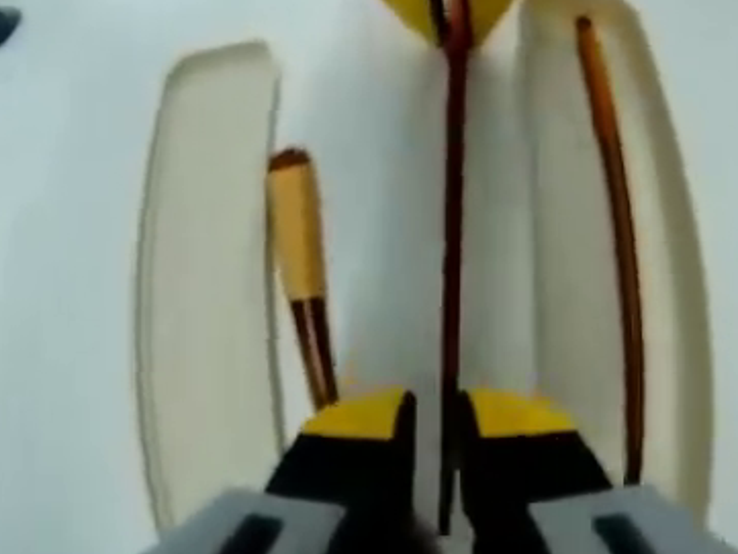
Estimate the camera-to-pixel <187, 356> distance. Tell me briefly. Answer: 14.1 centimetres, roughly.
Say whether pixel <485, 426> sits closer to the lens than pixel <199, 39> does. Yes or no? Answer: yes
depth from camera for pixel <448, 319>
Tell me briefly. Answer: It's 12.9 centimetres away.
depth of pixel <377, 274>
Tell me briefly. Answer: Approximately 13.8 centimetres.
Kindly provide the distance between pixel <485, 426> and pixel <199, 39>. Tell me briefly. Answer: About 20.0 centimetres, straight-line.
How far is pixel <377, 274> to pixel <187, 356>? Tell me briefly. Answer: It comes to 7.4 centimetres.
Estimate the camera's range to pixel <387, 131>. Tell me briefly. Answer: It's 14.8 centimetres away.
